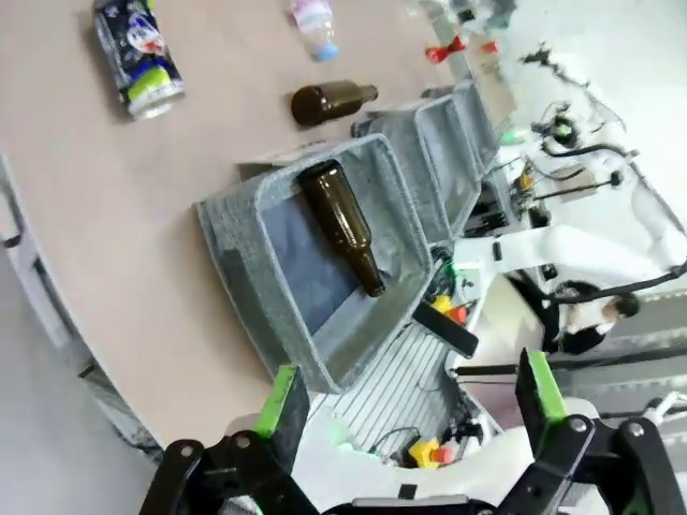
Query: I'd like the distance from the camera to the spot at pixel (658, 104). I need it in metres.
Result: 2.432 metres.
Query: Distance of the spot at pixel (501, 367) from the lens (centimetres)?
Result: 79.1 centimetres.
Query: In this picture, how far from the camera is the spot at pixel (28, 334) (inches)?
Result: 31.5 inches.
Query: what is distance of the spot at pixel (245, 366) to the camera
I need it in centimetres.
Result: 38.3 centimetres.
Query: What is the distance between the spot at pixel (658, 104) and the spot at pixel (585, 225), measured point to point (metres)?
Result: 1.411 metres.
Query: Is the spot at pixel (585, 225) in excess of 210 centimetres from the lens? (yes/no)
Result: Yes.
